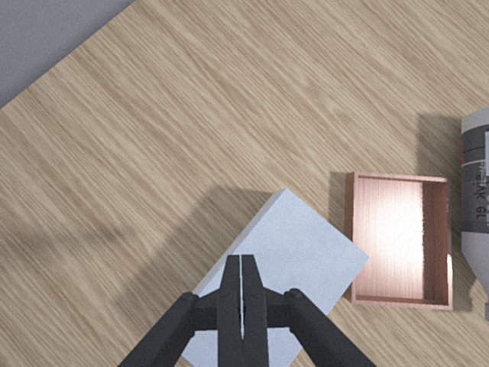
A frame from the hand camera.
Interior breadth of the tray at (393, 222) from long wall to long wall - 83 mm
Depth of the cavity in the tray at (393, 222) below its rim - 16 mm
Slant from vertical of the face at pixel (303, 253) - 90 degrees
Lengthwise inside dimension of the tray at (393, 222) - 110 mm
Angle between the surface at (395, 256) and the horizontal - 0 degrees
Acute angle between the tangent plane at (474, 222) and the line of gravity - 1 degree
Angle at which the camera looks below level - 83 degrees
